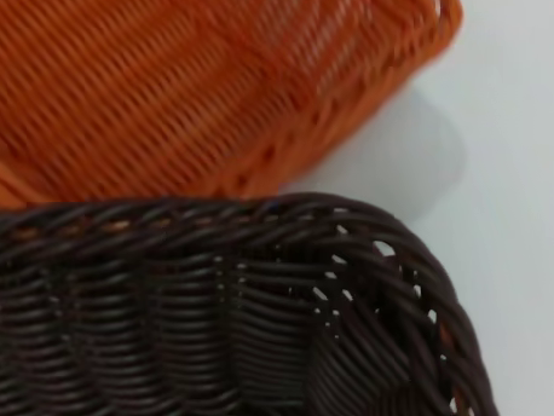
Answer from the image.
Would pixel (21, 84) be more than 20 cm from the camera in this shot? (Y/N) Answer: Y.
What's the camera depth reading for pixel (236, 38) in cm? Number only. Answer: 42.0
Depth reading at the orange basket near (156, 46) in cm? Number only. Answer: 41.2
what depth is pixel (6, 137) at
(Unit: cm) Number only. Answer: 36.5
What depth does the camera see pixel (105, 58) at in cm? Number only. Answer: 40.2
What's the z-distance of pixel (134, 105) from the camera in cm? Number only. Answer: 39.0
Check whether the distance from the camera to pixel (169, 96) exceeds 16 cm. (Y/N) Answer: Y.
